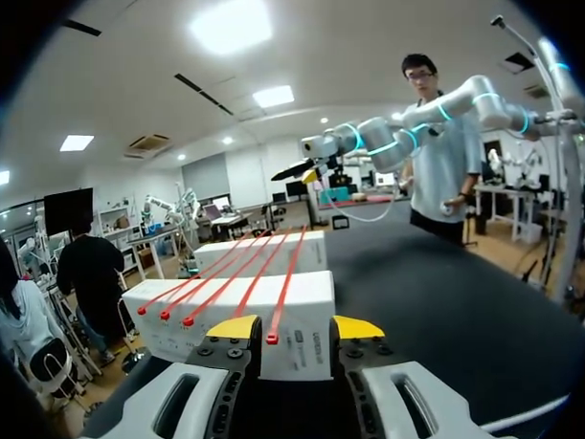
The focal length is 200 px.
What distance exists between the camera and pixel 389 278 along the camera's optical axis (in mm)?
374

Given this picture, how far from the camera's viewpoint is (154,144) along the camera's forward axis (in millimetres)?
3373

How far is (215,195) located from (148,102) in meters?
3.83

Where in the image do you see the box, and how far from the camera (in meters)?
(307,319), 0.154 meters

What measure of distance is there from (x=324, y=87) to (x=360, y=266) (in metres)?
3.34

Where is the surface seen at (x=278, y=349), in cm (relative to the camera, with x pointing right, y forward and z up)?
(-1.4, 16.4, -12.3)

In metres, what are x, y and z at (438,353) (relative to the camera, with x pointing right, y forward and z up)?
(0.173, 0.153, -0.156)

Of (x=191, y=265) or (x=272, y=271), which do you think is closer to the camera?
(x=272, y=271)

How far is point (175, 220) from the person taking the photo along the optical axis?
256.9cm

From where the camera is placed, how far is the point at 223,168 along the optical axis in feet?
17.99

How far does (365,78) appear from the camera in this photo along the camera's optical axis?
2.54 meters

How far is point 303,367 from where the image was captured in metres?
0.17

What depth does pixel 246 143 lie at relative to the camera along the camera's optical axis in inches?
198.92

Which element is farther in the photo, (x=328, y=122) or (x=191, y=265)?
(x=328, y=122)

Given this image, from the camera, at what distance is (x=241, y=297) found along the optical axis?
0.573 feet

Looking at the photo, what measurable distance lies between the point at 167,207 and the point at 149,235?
634 mm

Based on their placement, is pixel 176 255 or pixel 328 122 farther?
pixel 328 122

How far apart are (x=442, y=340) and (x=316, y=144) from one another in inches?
20.94
